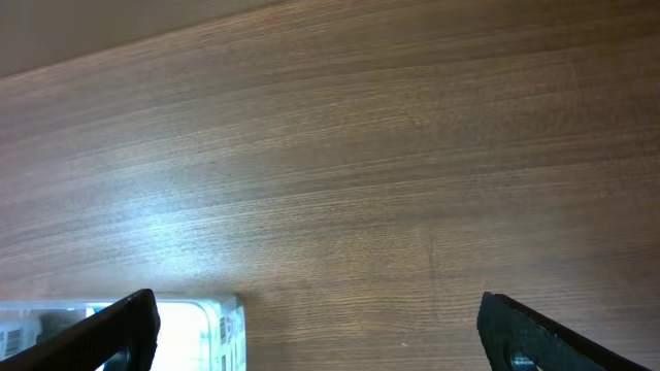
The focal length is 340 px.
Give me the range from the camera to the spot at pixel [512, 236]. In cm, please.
32.4 cm
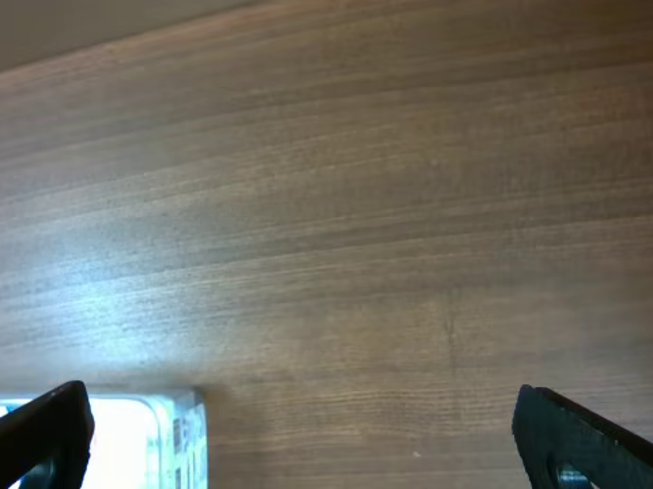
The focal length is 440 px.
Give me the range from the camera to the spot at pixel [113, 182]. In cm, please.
39.7 cm
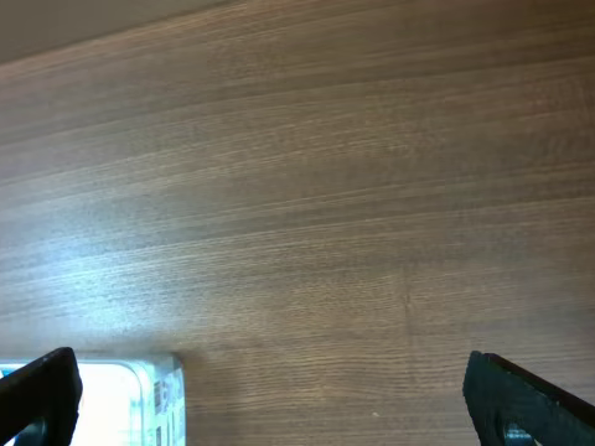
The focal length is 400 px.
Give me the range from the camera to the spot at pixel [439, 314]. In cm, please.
33.3 cm
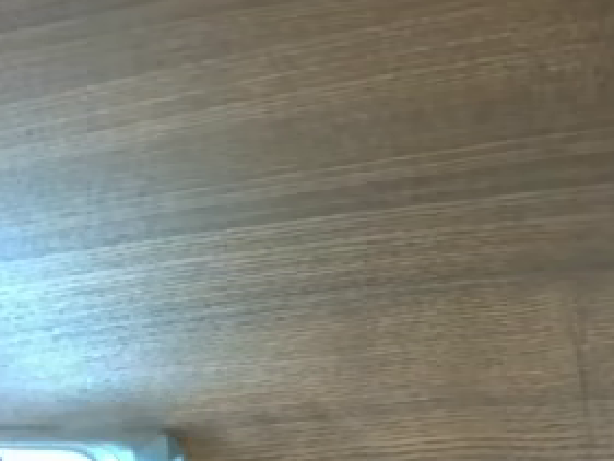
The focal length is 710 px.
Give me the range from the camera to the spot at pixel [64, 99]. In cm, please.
40.9 cm
